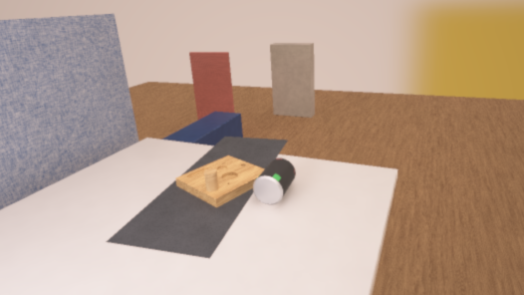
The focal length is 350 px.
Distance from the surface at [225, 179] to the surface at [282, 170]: 16.1 cm
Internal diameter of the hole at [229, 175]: 4.3 cm
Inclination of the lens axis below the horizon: 22 deg
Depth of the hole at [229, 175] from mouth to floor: 0.9 cm
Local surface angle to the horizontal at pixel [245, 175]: 1 deg
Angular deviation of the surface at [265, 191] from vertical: 0 deg
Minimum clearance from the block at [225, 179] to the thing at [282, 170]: 1.3 cm
